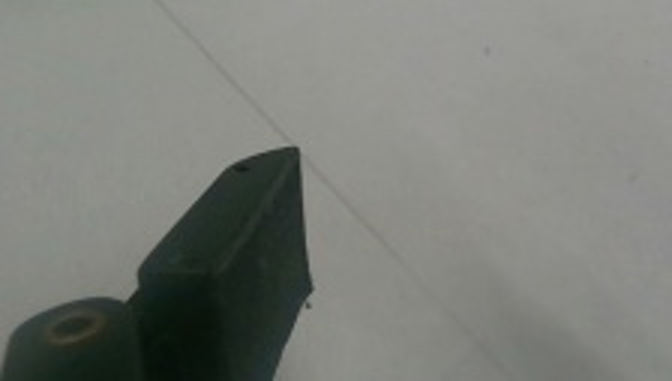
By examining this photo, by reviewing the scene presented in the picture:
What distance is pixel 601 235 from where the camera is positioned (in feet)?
0.513

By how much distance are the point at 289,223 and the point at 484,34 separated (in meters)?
0.124

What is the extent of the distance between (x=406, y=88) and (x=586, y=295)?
7.9cm

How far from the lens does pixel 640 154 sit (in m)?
0.165

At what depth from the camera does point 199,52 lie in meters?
0.213

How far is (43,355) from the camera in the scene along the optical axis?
0.068 metres

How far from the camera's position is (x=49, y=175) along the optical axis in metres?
0.199

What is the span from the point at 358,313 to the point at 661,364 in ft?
0.233

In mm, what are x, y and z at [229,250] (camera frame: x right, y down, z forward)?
(-11, 7, 75)

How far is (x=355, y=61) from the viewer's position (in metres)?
0.199

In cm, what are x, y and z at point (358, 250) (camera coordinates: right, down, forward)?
(0.6, 1.5, 16.8)

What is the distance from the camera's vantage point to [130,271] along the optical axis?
17.9 centimetres

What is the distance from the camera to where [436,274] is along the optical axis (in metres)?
0.161

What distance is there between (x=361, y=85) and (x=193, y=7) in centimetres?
6.8

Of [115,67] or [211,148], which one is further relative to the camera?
[115,67]

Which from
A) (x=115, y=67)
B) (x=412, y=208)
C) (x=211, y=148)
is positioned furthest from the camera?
(x=115, y=67)

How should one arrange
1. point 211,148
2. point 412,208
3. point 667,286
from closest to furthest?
point 667,286, point 412,208, point 211,148

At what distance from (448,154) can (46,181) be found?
0.114 metres

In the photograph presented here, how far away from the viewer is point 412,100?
0.188 m

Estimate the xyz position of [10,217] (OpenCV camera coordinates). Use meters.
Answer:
(-0.087, 0.007, 0.195)

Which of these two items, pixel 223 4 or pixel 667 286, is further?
pixel 223 4
